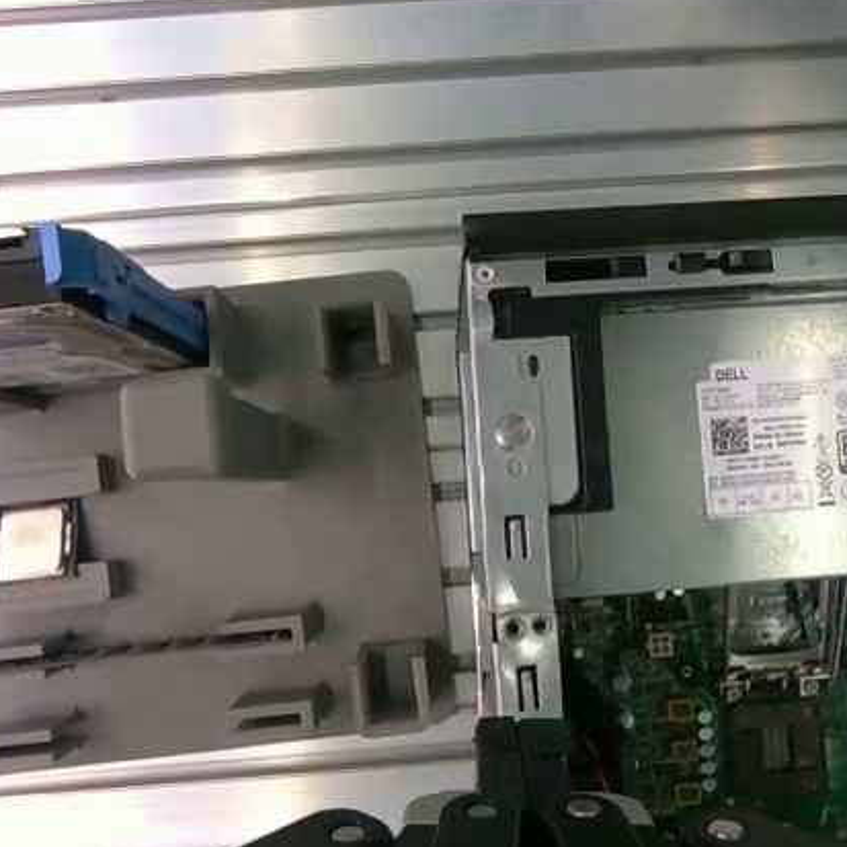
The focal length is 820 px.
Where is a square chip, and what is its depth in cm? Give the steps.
Pixel: (774, 735)
Endpoints: (773, 704), (781, 794)
Size in pixels = √((781 − 773)² + (794 − 704)²) = 90 px
Actual size ≈ 4.0 cm
Distance = focal length × actual size ÷ size in pixels = 820 × 4.0 ÷ 90 = 36.4 cm
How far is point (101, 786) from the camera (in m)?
0.367
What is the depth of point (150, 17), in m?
0.380
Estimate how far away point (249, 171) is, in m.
0.379
